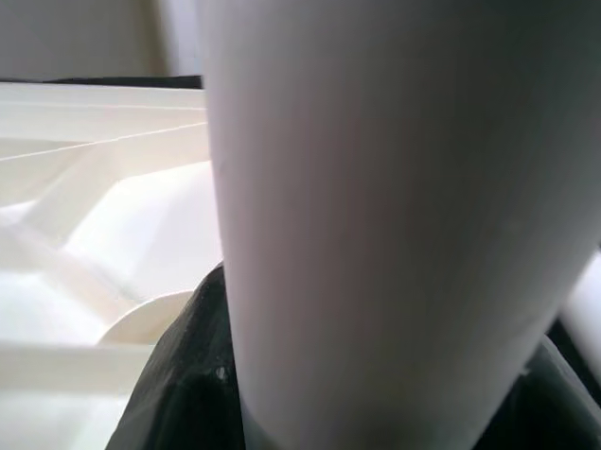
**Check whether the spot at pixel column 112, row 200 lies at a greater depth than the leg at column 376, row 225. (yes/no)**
yes

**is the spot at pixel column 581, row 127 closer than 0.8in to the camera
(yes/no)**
no

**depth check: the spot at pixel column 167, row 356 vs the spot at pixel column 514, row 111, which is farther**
the spot at pixel column 167, row 356

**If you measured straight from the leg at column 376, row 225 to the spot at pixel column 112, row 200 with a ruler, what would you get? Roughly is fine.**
8in

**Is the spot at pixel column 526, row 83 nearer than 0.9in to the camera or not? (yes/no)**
no

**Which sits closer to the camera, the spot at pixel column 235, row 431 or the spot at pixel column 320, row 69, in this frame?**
the spot at pixel column 320, row 69

